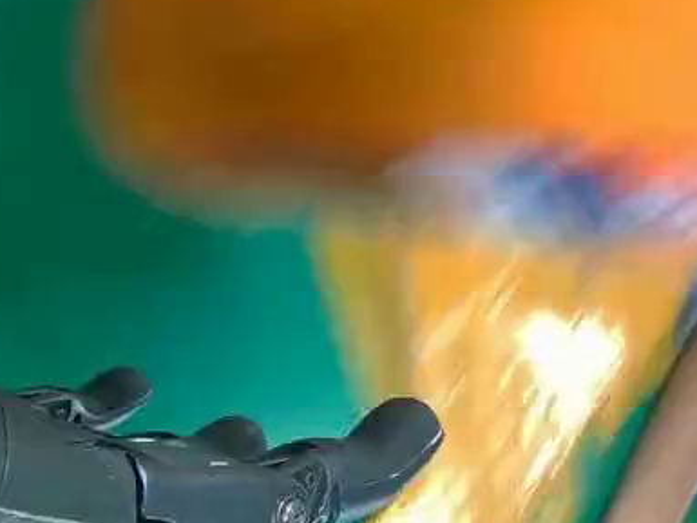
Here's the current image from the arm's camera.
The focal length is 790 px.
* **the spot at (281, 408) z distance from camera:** 37.3 centimetres
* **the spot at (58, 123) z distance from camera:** 24.3 centimetres
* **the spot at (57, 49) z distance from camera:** 23.4 centimetres
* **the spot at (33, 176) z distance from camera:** 24.2 centimetres
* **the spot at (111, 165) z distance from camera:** 26.2 centimetres
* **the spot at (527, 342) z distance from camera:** 53.1 centimetres
